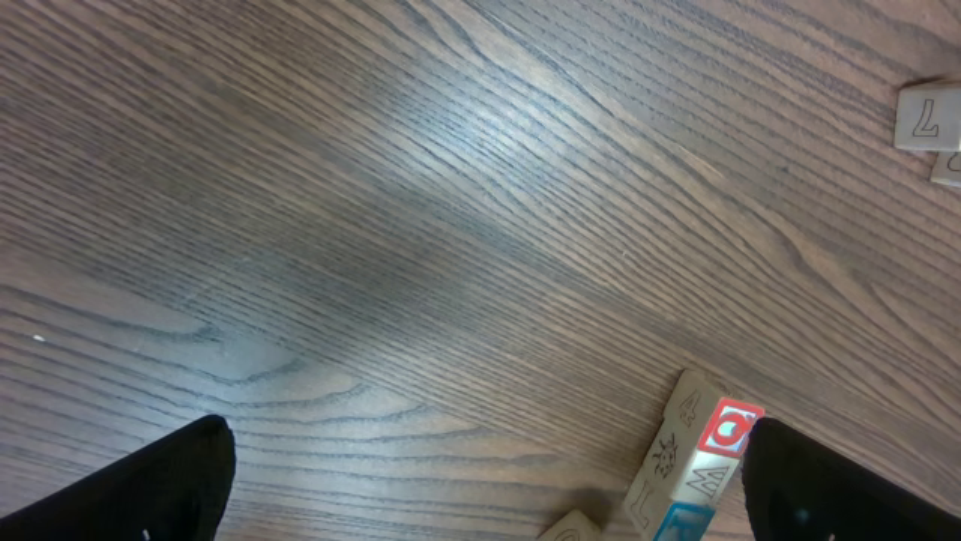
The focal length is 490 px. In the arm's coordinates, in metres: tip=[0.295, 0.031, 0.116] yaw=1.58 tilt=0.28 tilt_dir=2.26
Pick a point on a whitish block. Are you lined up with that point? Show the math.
Whitish block: pixel (928, 102)
Where the gripper would land: (417, 270)
Gap right in the picture ≈ 0.242 m
Gap up in the picture ≈ 0.075 m
Picture right, in the arm's axes = (cos(yaw), sin(yaw)) = (cos(1.58), sin(1.58)) = (-0.009, 1.000)
Picture up, in the arm's axes = (-sin(yaw), cos(yaw)) = (-1.000, -0.009)
Move = gap right * picture right + gap up * picture up = 0.242 * (-0.009, 1.000) + 0.075 * (-1.000, -0.009) = (-0.077, 0.241) m
Goal = tip + move = (0.295, 0.031) + (-0.077, 0.241) = (0.218, 0.272) m
Length of the move = sqrt((-0.077)^2 + 0.241^2) = 0.253 m
Lined up (within 0.02 m)? 0.253 >= 0.02, so no
